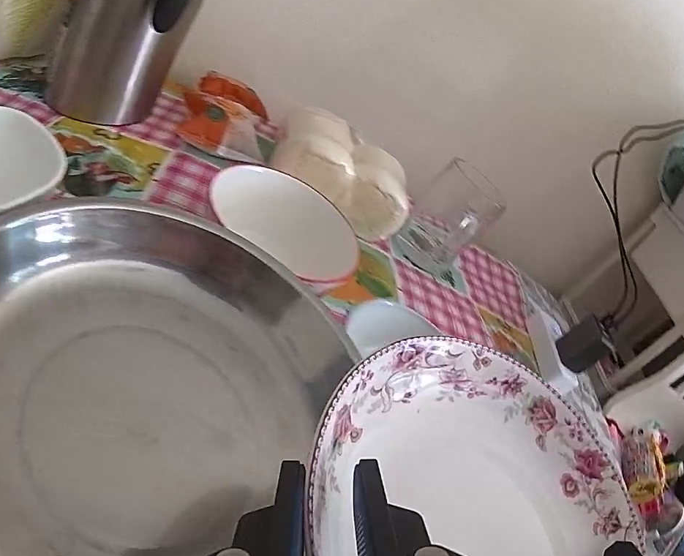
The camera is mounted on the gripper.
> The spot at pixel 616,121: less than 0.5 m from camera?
no
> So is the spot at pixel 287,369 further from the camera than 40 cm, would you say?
no
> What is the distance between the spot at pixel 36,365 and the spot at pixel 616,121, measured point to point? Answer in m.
roughly 0.79 m
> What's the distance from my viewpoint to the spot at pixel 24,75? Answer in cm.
36 cm from the camera.
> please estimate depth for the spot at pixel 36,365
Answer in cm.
Around 16 cm.
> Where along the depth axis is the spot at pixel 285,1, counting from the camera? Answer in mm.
Somewhere near 492 mm.
